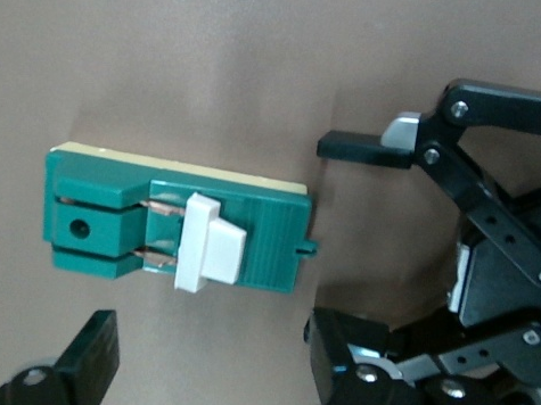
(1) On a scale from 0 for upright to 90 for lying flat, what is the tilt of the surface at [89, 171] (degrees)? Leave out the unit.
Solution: 6
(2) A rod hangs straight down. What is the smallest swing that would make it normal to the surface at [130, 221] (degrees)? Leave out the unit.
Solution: 65
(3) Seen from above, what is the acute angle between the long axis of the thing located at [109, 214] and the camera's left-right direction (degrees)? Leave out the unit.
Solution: 10
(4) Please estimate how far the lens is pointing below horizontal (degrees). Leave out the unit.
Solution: 71
